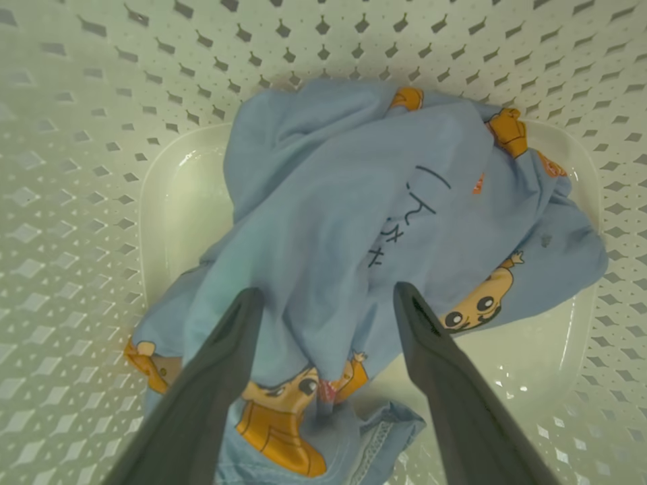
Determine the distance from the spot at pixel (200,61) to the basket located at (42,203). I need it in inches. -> 2.8
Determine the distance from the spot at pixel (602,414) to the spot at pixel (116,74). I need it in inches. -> 9.9
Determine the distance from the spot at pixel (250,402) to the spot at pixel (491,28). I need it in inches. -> 5.7
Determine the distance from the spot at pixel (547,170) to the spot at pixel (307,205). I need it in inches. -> 4.3
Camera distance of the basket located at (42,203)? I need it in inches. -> 4.3
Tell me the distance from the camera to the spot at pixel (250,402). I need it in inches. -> 4.6
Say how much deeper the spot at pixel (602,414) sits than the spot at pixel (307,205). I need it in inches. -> 2.3
